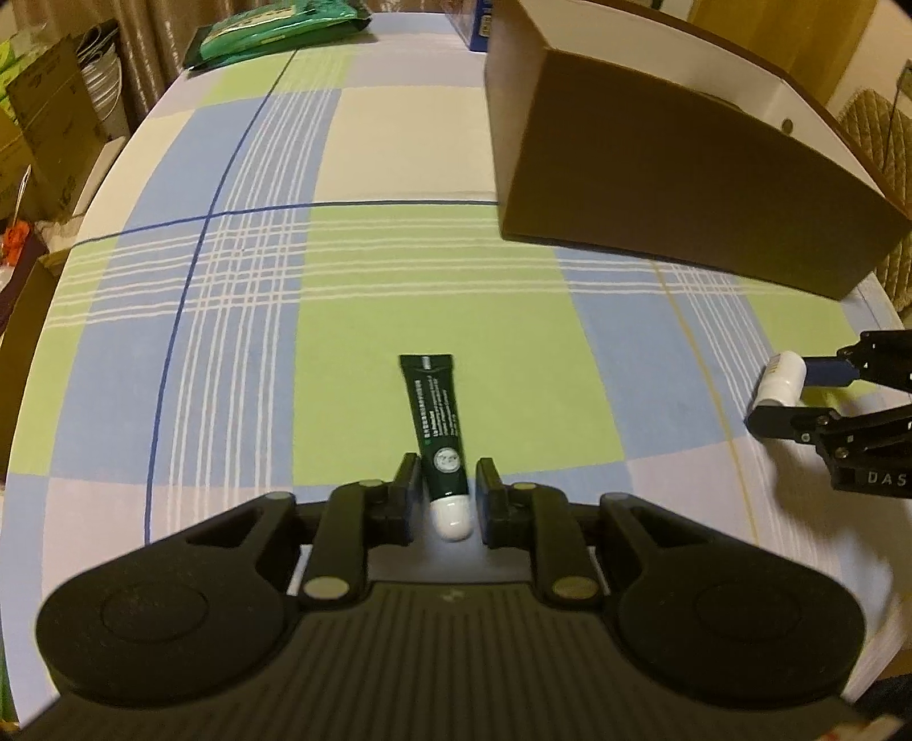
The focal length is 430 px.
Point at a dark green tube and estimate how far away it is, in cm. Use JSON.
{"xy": [435, 425], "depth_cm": 17.1}
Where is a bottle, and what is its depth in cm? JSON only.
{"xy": [784, 378], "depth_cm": 18.4}
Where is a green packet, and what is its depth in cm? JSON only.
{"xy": [273, 28], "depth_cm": 33.8}
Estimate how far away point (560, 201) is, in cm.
22.0
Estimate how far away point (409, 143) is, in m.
0.287
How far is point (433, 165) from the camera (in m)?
0.276
